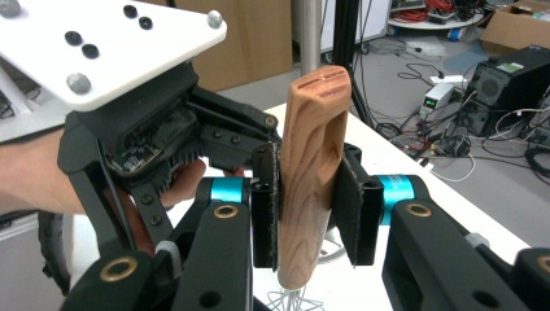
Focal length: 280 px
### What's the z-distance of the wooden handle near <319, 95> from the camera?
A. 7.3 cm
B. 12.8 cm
A

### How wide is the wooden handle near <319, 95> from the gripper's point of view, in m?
0.016 m

